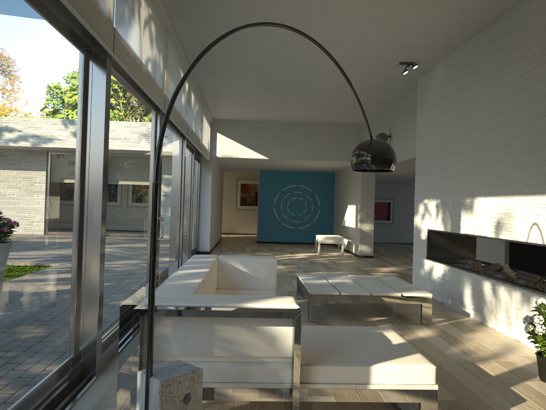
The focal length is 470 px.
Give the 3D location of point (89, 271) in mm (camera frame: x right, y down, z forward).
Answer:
(-1176, 467, 3027)

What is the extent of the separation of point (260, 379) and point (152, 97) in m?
2.90

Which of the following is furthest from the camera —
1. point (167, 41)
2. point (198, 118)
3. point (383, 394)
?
point (198, 118)

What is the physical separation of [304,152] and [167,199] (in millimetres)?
5572

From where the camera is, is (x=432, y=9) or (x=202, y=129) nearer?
(x=432, y=9)

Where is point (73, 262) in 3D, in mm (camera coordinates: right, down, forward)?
(-1238, 393, 2930)

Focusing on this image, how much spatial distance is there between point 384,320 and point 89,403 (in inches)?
121

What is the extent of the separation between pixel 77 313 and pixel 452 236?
16.4 feet

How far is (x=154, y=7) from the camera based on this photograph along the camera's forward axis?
4.34 metres

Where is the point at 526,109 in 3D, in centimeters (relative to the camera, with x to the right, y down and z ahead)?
(222, -79, 415)

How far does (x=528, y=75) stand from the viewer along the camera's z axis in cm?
413

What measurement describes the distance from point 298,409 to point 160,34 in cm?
377

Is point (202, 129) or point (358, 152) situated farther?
point (202, 129)

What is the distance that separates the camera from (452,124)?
5.67m

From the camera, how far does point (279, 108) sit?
9.32 m

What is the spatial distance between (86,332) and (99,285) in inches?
12.1

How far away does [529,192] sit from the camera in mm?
4071

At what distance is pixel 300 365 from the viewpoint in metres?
2.29

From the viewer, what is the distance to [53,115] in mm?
2565

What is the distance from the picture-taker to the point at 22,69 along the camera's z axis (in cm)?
221

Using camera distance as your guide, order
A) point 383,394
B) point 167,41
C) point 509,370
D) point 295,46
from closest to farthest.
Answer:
point 383,394, point 509,370, point 167,41, point 295,46

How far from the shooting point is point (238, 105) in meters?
9.14

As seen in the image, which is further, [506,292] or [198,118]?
[198,118]
